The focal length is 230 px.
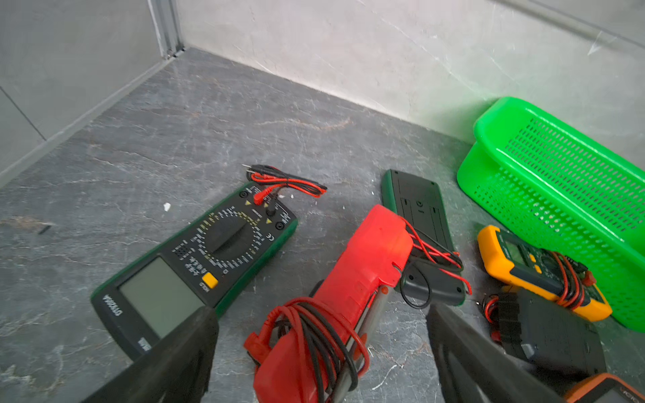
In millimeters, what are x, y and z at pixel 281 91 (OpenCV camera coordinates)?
(-79, -185, 440)

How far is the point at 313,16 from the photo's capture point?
16.18 inches

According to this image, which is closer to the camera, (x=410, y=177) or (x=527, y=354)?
(x=527, y=354)

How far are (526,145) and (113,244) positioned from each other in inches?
26.41

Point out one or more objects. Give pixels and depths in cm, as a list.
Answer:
- green basket (558,209): 29.0 cm
- red multimeter (352,279): 17.6 cm

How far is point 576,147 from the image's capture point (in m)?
0.408

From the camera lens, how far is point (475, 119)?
19.46 inches

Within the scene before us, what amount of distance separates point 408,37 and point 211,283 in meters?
0.475

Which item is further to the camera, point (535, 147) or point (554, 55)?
point (535, 147)

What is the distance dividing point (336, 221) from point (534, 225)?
28.8 centimetres

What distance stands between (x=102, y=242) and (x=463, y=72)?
0.595 metres

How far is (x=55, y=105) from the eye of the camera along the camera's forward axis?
1.041 feet

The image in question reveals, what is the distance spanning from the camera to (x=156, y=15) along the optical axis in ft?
1.372

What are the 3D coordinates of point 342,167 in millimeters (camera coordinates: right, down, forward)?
(33, -39, 362)

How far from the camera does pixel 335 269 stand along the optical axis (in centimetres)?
18.1

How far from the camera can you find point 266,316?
0.219 m

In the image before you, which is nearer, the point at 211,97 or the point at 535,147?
the point at 211,97

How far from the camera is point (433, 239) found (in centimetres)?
27.8
